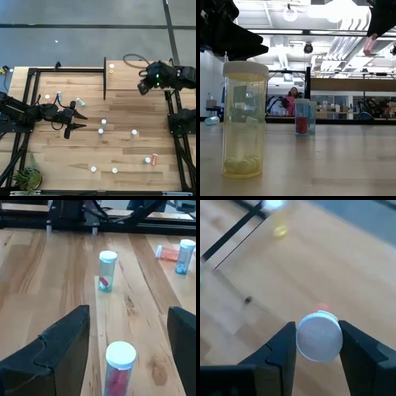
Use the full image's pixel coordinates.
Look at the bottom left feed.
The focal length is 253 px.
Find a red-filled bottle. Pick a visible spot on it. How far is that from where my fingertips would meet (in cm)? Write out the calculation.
Where the fingertips would meet: at (134, 318), depth ≈ 11.0 cm
Red-filled bottle: at (119, 370), depth ≈ 21.6 cm
Forward = object depth - fingertip depth = 21.6 - 11.0 = 10.6 cm
Right of the fingertips ≈ -0.3 cm
Down from the fingertips ≈ 6.3 cm
Distance = sqrt(forward^2 + right^2 + down^2) = sqrt(10.6^2 + (-0.3)^2 + 6.3^2) = 12.3 cm
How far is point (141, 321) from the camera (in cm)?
35.0
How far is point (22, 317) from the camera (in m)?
0.337
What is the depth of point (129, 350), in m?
0.222
